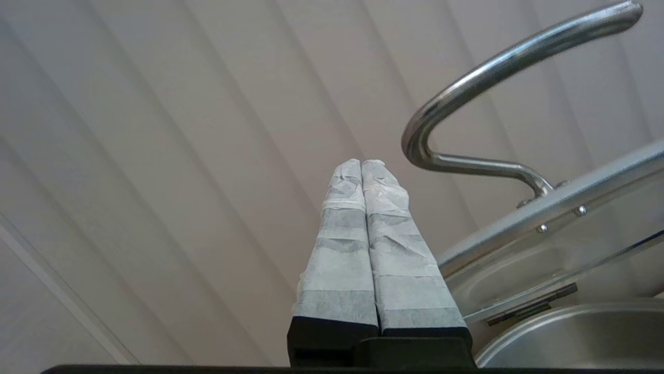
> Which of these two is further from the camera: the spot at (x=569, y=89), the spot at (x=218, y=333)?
The spot at (x=218, y=333), I'd say.
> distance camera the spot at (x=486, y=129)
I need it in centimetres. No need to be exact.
34 centimeters or so.
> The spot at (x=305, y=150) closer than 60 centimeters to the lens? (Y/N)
Y
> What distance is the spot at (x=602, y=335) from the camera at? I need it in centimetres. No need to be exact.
32 centimeters or so.
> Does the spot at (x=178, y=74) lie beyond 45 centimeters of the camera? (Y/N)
N
